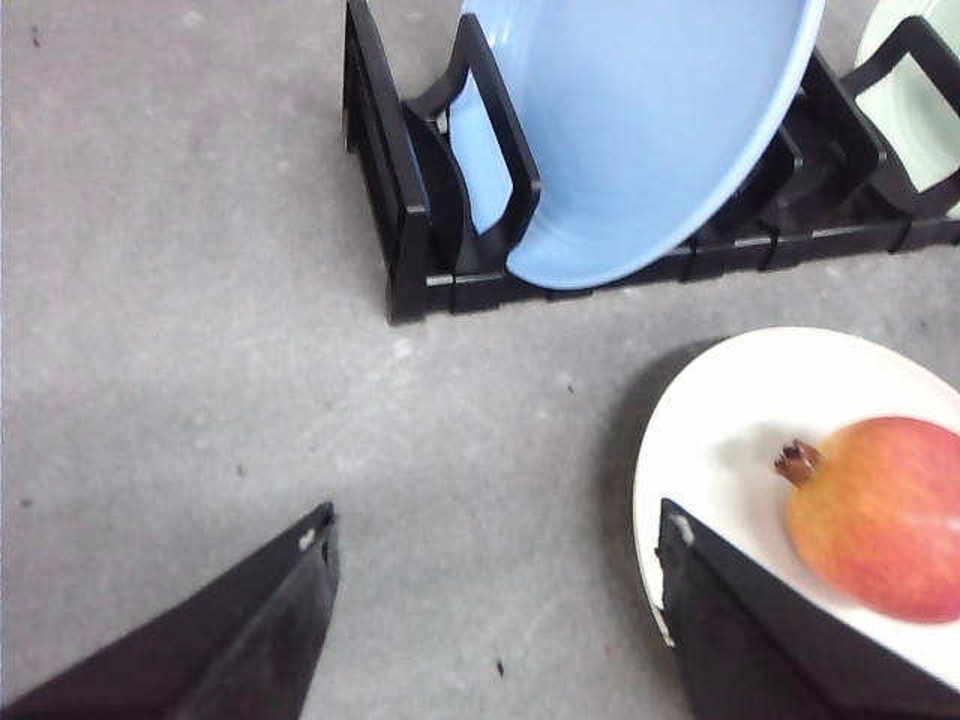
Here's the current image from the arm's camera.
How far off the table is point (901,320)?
0 centimetres

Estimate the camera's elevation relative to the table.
27 centimetres

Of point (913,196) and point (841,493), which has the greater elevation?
point (841,493)

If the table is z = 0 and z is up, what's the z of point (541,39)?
6 centimetres

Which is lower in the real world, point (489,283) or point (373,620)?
point (373,620)

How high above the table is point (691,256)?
2 centimetres

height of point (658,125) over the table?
10 centimetres

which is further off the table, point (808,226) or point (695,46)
point (695,46)

